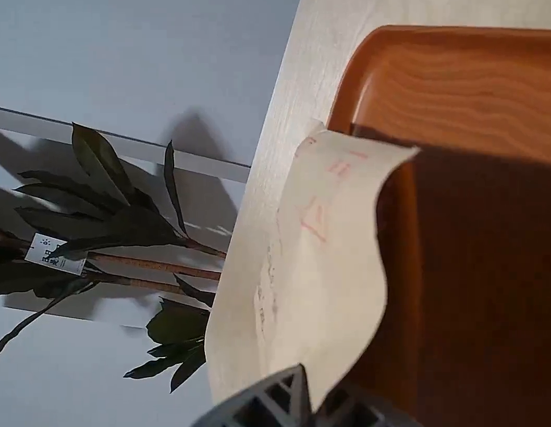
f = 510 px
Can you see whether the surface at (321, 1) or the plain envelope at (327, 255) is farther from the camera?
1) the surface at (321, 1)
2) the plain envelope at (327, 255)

1

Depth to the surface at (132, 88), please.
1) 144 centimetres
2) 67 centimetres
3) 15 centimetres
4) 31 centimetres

1

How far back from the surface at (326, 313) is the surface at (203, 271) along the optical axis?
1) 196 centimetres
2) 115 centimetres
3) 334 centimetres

2

